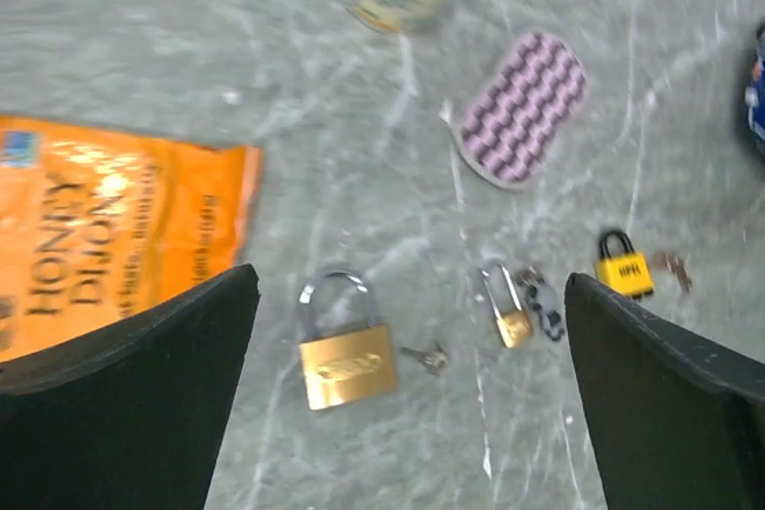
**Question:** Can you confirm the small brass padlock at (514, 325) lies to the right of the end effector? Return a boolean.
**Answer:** True

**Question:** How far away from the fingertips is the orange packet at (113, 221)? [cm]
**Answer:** 29.0

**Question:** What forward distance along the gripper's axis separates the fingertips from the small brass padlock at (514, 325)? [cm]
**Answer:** 14.4

